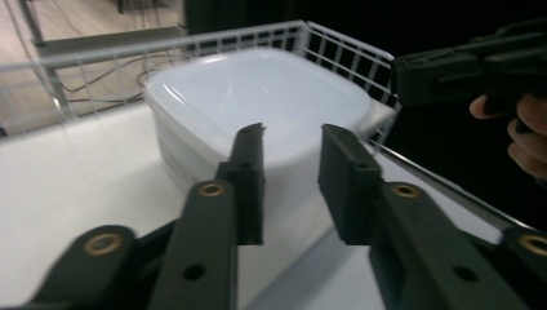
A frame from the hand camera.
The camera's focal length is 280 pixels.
(1) Of pixel (270,278) and pixel (252,186), which one is farther from the camera?
Solution: pixel (270,278)
(2) Pixel (407,79) — depth, in inches? A rough figure will do. Digits only.
Solution: 6
(3) What distance is pixel (533,30) from the camera at, in inches? A rough figure will do. Digits only.
Solution: 7
